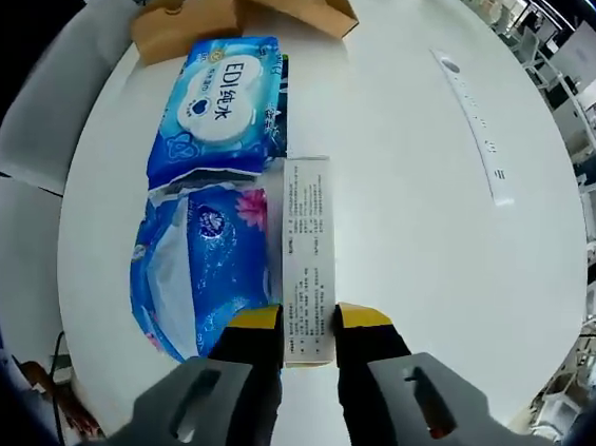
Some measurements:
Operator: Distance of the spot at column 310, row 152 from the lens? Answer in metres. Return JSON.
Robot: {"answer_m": 0.195}
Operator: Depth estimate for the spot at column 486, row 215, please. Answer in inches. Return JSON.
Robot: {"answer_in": 7.5}
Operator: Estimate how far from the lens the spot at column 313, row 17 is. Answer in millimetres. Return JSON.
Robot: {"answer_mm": 180}
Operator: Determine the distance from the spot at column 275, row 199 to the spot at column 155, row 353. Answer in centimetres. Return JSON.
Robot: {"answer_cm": 19.0}
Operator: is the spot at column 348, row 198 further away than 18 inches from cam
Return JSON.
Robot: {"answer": false}
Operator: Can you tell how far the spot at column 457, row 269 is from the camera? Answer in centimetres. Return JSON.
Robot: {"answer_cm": 17.9}
